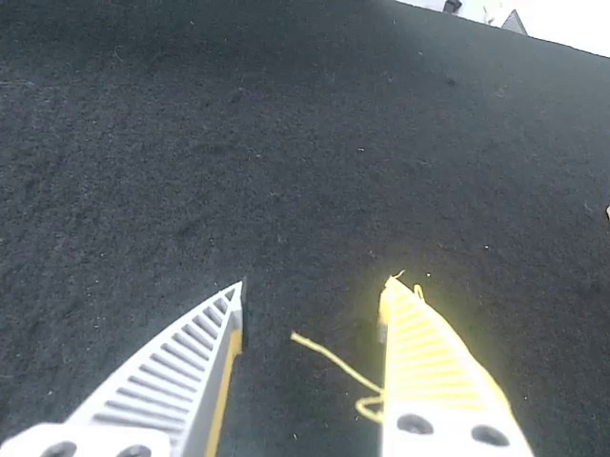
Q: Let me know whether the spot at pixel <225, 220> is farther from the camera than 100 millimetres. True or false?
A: true
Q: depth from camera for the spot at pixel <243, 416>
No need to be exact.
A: It's roughly 17 centimetres from the lens.
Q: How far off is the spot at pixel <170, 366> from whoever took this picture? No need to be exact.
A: Its depth is about 10 centimetres.
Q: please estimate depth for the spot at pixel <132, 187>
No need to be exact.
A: Its depth is about 23 centimetres.
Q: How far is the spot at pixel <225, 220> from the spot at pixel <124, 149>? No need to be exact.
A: Around 7 centimetres, point to point.
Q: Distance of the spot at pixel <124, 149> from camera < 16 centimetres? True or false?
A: false
